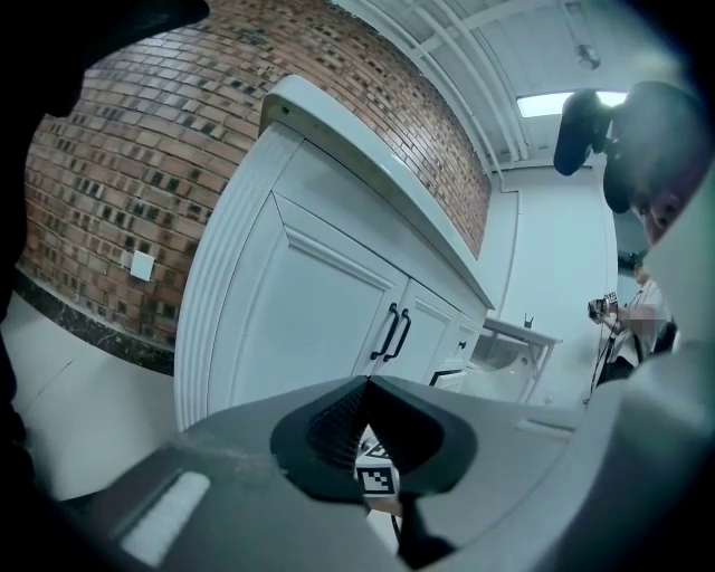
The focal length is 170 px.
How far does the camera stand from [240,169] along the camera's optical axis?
15.1cm

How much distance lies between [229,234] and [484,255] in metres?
2.081

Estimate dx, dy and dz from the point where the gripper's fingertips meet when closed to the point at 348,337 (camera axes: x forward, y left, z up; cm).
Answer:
(18.2, 3.3, -3.5)

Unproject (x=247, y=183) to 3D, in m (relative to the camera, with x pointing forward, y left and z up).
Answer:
(0.160, 0.138, 0.125)

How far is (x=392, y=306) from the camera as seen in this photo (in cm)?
32.4

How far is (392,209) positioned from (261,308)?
267mm

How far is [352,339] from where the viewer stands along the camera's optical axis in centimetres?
29.7

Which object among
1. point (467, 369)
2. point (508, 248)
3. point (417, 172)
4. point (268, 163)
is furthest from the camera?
point (508, 248)

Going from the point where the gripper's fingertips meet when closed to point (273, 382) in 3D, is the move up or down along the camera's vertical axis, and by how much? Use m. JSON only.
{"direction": "down", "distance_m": 0.098}

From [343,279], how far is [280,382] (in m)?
0.199

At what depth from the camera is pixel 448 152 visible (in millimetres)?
1048

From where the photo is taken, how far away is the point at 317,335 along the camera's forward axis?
260 mm

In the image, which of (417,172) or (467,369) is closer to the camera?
(467,369)

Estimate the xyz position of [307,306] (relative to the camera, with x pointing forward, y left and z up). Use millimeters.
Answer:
(242, 81, -27)

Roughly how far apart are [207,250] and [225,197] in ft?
0.216

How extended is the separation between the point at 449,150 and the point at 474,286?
129.1cm

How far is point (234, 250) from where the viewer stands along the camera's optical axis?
0.170 meters

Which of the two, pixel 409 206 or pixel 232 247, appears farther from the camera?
pixel 409 206

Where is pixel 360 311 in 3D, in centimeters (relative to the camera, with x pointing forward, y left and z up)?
(29.5, 0.4, -4.1)

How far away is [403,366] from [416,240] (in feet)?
1.009

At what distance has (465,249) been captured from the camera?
38.1cm

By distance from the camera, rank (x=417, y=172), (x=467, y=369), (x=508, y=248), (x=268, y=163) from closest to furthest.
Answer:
(x=268, y=163), (x=467, y=369), (x=417, y=172), (x=508, y=248)

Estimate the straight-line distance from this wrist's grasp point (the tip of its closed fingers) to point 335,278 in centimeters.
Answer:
17.0

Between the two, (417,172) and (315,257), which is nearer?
(315,257)

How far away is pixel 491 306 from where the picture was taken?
661 millimetres

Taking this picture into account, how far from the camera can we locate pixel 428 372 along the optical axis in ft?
1.569

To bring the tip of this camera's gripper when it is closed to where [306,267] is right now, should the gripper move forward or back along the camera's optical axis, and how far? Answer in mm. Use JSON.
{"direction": "forward", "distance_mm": 119}
